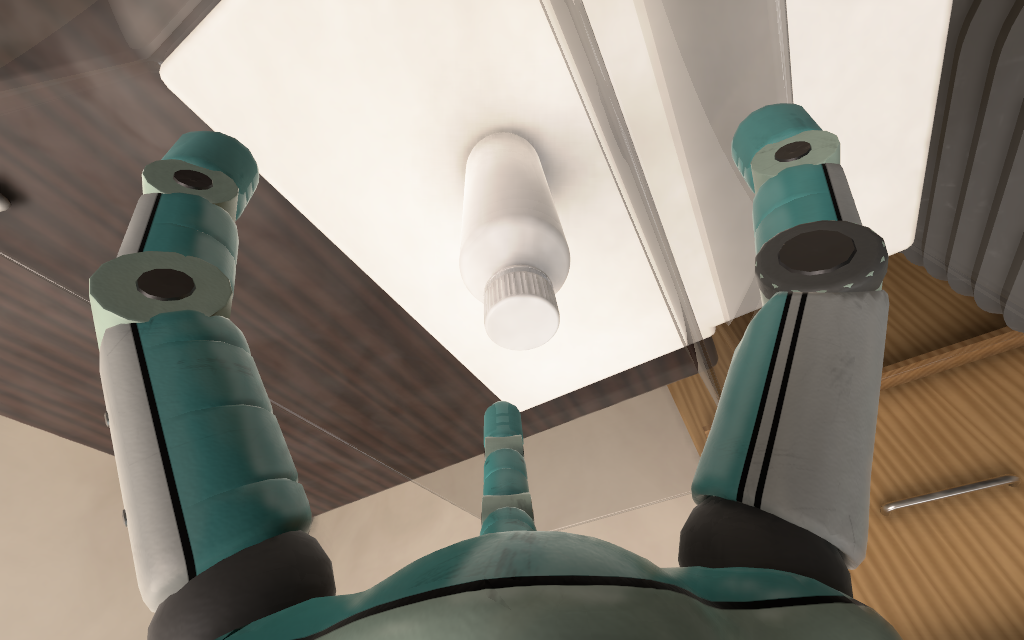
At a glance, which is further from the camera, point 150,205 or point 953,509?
point 953,509

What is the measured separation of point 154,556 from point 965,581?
879 millimetres

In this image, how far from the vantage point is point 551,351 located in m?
0.318

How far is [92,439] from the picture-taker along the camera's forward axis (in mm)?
395

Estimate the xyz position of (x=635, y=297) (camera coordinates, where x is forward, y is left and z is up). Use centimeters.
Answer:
(28.5, -9.2, 1.7)

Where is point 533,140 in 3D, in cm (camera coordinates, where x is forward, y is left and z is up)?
(20.6, -1.2, 9.7)

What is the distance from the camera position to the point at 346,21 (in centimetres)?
16.8

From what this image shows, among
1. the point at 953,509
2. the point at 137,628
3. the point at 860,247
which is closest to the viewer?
the point at 860,247

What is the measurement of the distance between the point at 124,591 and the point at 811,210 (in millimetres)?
2141

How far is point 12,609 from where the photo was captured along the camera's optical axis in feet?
3.716

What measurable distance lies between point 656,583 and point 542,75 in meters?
0.210

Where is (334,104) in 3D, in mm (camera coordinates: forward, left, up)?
(189, 88, 107)

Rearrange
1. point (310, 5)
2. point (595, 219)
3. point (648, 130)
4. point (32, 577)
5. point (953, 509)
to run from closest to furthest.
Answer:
point (310, 5) → point (648, 130) → point (595, 219) → point (953, 509) → point (32, 577)

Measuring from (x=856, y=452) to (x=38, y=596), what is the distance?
2.068m

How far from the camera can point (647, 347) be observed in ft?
1.057

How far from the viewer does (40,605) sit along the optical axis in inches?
46.38

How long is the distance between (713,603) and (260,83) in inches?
9.62

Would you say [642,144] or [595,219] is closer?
[642,144]

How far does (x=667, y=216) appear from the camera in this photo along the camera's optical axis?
24.2cm

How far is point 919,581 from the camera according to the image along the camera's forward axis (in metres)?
0.541

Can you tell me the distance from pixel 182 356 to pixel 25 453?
2.050 metres

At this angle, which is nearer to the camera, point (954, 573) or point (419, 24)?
point (419, 24)

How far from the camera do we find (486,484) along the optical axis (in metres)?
0.147
